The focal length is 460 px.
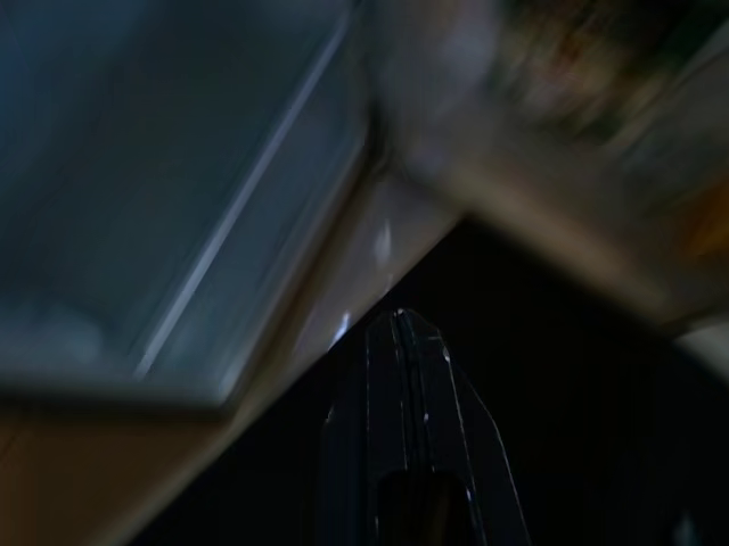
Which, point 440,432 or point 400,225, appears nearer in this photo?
point 440,432

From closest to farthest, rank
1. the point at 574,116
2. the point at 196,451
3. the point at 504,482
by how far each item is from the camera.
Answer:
the point at 504,482 → the point at 574,116 → the point at 196,451

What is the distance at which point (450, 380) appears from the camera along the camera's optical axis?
0.258 feet

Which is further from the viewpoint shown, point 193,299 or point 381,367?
point 193,299

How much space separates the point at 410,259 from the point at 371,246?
0.220 ft

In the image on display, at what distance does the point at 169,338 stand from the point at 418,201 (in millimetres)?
450

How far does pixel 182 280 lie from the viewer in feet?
1.55

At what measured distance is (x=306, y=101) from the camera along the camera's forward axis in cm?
50.7

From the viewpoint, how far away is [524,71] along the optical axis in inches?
17.51

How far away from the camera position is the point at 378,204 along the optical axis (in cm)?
77.5

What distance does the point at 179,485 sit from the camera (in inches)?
25.65

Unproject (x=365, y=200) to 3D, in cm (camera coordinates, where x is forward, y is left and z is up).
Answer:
(77.6, 0.0, 12.5)

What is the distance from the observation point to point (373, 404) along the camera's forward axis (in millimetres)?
76

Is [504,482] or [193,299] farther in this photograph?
[193,299]

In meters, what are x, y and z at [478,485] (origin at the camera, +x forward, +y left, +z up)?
(0.065, -0.016, -0.030)

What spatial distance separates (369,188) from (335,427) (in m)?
0.73

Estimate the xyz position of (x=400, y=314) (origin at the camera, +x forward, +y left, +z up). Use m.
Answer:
(0.095, -0.007, -0.008)

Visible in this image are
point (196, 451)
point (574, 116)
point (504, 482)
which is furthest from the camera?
point (196, 451)

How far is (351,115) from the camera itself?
0.65 metres

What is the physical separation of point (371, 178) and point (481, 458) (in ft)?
2.45

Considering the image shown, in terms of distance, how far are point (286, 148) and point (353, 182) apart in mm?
246

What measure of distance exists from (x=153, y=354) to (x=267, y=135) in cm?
27.5

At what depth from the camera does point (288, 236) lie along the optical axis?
650 millimetres
